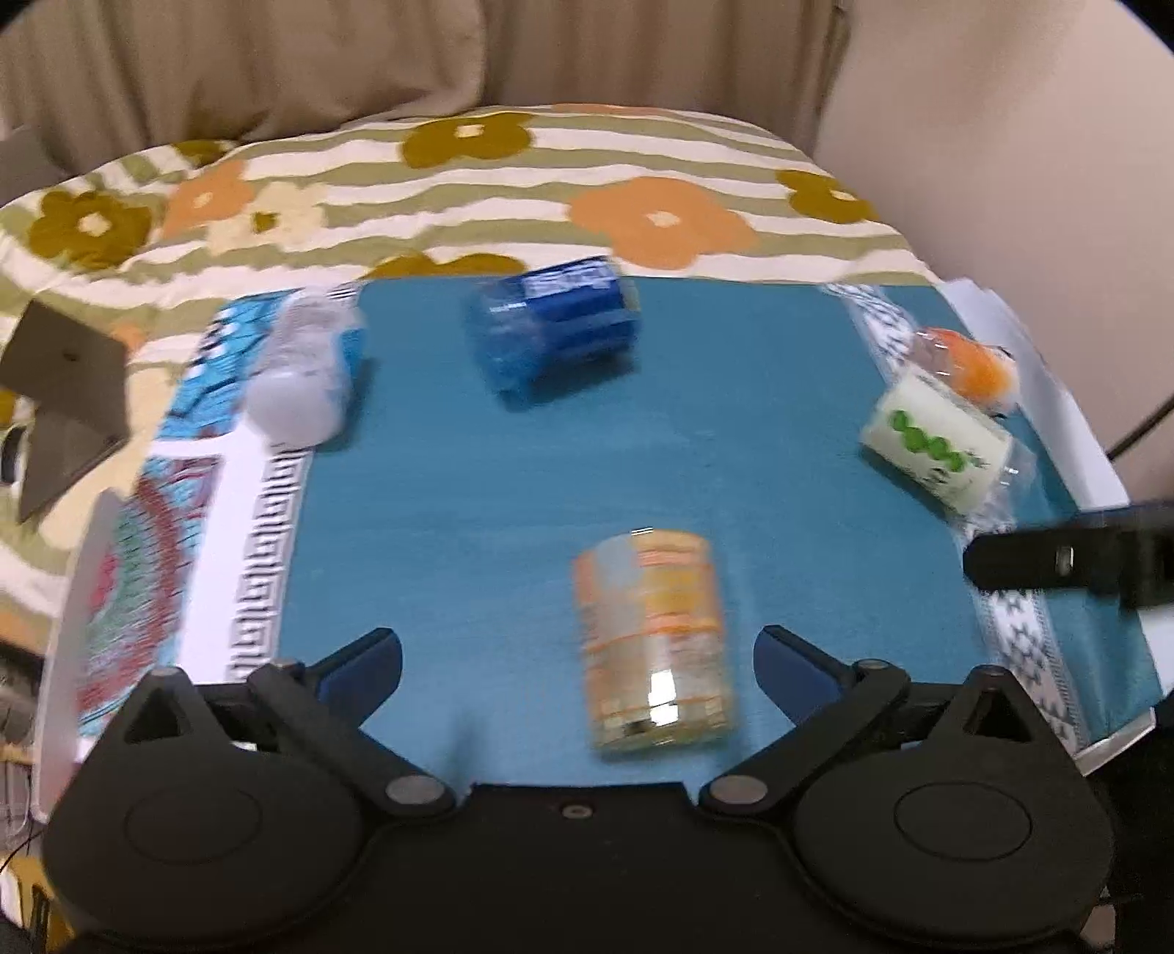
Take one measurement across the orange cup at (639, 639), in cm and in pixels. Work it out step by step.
Actual size ≈ 5.6 cm
Edge pixels: (583, 648), (724, 628)
Size in pixels = √((724 - 583)² + (648 - 628)²) = 142 px
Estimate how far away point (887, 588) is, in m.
0.272
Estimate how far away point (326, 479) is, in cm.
28.8
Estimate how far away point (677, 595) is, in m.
0.204
